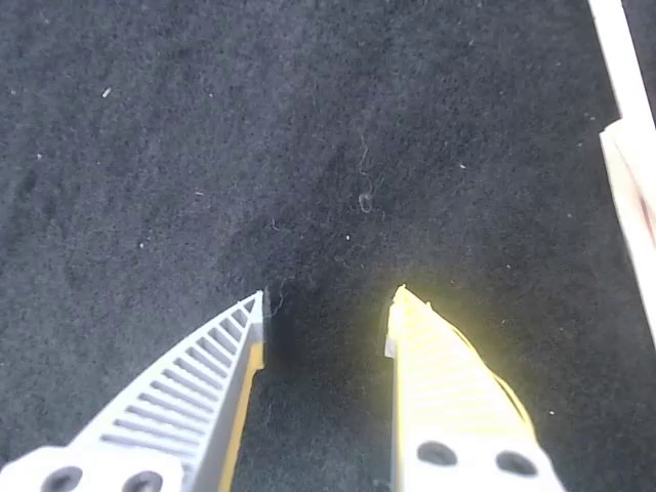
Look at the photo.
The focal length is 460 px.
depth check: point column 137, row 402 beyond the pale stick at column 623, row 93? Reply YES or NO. NO.
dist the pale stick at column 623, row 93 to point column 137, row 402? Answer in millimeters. approx 144 mm
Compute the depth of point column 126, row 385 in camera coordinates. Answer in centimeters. I'd estimate 14.3 cm.
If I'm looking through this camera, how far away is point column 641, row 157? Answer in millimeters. 126 mm from the camera.
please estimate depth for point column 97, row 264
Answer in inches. Maybe 5.7 in.
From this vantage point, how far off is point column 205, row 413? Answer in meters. Its depth is about 0.086 m.
